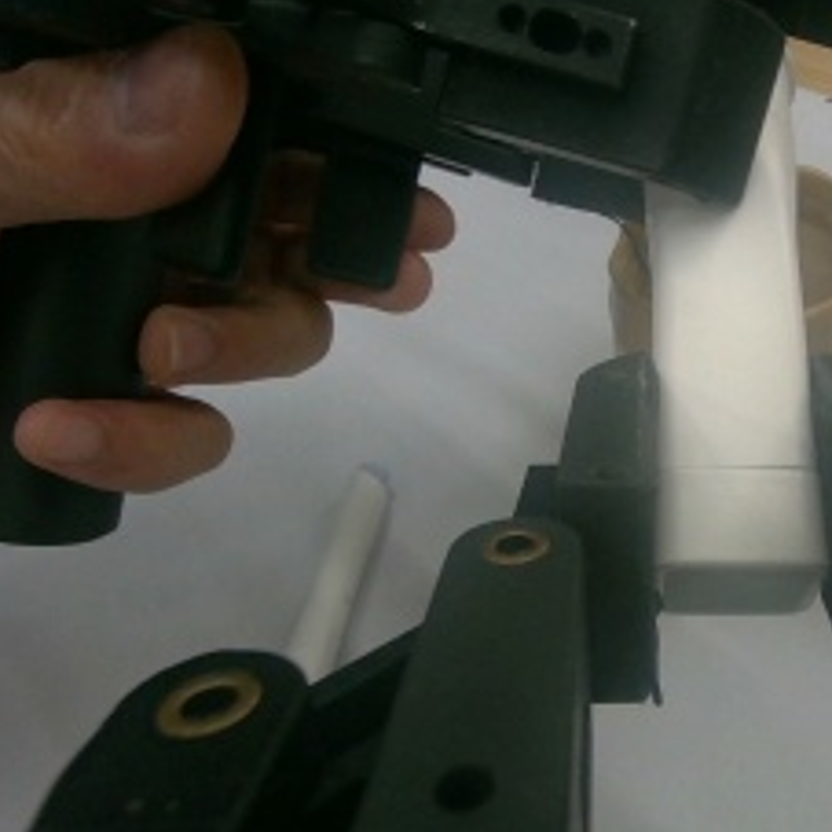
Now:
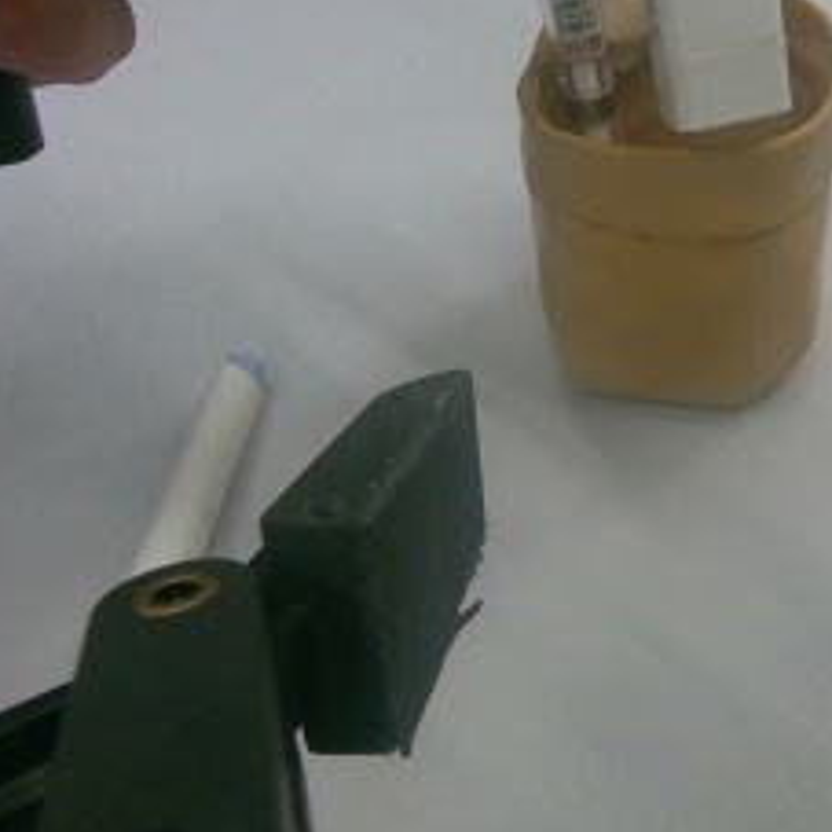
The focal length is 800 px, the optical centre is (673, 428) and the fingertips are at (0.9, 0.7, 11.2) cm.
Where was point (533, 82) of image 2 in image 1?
[621, 257]
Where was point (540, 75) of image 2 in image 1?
[627, 252]
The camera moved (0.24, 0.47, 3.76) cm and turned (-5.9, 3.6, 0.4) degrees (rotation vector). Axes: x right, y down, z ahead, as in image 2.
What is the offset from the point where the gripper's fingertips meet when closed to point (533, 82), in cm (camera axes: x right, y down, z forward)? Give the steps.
Same point in image 1: (621, 257)
Lens distortion: small
Corrected for the turn = (621, 257) rotated by (5.9, -3.6, -0.4) degrees = (566, 168)
Shift in y = 168 − 82 = 86 px
Pixels from centre = 168 − 428 = -260 px
Depth = (focal length × move down − pixels from centre × move ahead) / shift = (800 × 0.47 − (-260) × 3.76) / 86 = (376 − (-977.6)) / 86 = 1353.6 / 86 = 15.7 cm
Right of the camera = (x − centre x) × depth / focal length = (533 − 673) × 15.7 / 800 = -2.7 cm
Down from the camera = (y − centre y) × depth / focal length = (82 − 428) × 15.7 / 800 = -6.8 cm
Offset = (right, down, depth) − fingertips = (-2.7, -6.8, 15.7) − (0.9, 0.7, 11.2) = (-3.6, -7.5, 4.5) cm
If I closed now, would that point be between the fingertips? no
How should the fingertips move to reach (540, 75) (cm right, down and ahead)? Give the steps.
Same point in image 1: (627, 252)
Lens distortion: small
Corrected for the turn = (627, 252) rotated by (5.9, -3.6, -0.4) degrees = (573, 163)
Shift in y = 163 − 75 = 88 px
Pixels from centre = 163 − 428 = -265 px
Depth = (focal length × move down − pixels from centre × move ahead) / shift = (800 × 0.47 − (-265) × 3.76) / 88 = (376 − (-996.4)) / 88 = 1372.4 / 88 = 15.6 cm
Right of the camera = (x − centre x) × depth / focal length = (540 − 673) × 15.6 / 800 = -2.6 cm
Down from the camera = (y − centre y) × depth / focal length = (75 − 428) × 15.6 / 800 = -6.9 cm
Offset = (right, down, depth) − fingertips = (-2.6, -6.9, 15.6) − (0.9, 0.7, 11.2) = (-3.5, -7.6, 4.4) cm
If I closed now, would that point be between the fingertips? no
